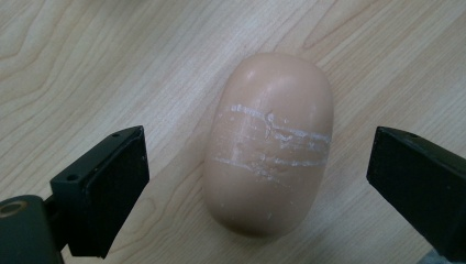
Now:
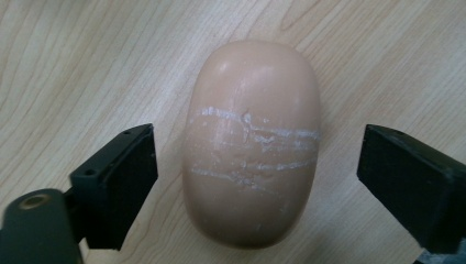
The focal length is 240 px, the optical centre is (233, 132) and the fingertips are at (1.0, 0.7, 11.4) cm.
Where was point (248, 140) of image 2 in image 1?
[269, 136]
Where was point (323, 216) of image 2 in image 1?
[326, 219]
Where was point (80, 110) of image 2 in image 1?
[118, 98]
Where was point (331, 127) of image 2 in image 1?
[340, 137]
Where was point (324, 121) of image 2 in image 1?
[335, 131]
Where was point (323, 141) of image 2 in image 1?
[332, 149]
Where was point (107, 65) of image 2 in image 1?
[147, 61]
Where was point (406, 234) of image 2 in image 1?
[401, 245]
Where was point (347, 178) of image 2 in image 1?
[351, 186]
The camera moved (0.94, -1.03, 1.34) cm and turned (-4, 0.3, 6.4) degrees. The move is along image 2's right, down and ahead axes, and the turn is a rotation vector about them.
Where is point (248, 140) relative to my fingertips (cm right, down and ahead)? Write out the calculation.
Same point in image 1: (269, 136)
Lens distortion: small
Corrected for the turn = (269, 136) rotated by (4, -0.3, -6.4) degrees = (267, 115)
Parallax in y = 115 - 140 = -25 px
Pixels from centre = 115 - 132 = -17 px
Depth = (focal length × move down - pixels from centre × move ahead) / parallax = (240 × (-1.03) - (-17) × 1.34) / (-25) = (-247.2 - (-22.78)) / (-25) = -224.42 / (-25) = 9.0 cm
Right of the camera = (x - centre x) × depth / focal length = (248 - 233) × 9.0 / 240 = 0.6 cm
Down from the camera = (y - centre y) × depth / focal length = (140 - 132) × 9.0 / 240 = 0.3 cm
Offset = (right, down, depth) - fingertips = (0.6, 0.3, 9.0) - (1.0, 0.7, 11.4) = (-0.4, -0.4, -2.4) cm
Would the fingertips close on that exact spot? maybe
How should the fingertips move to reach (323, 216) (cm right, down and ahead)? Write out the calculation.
Same point in image 1: (326, 219)
Lens distortion: small
Corrected for the turn = (326, 219) rotated by (4, -0.3, -6.4) degrees = (331, 190)
Parallax in y = 190 - 216 = -26 px
Pixels from centre = 190 - 132 = 58 px
Depth = (focal length × move down - pixels from centre × move ahead) / parallax = (240 × (-1.03) - 58 × 1.34) / (-26) = (-247.2 - 77.72) / (-26) = -324.92 / (-26) = 12.5 cm
Right of the camera = (x - centre x) × depth / focal length = (323 - 233) × 12.5 / 240 = 4.7 cm
Down from the camera = (y - centre y) × depth / focal length = (216 - 132) × 12.5 / 240 = 4.4 cm
Offset = (right, down, depth) - fingertips = (4.7, 4.4, 12.5) - (1.0, 0.7, 11.4) = (3.7, 3.7, 1.1) cm
Would the fingertips close on that exact spot? no
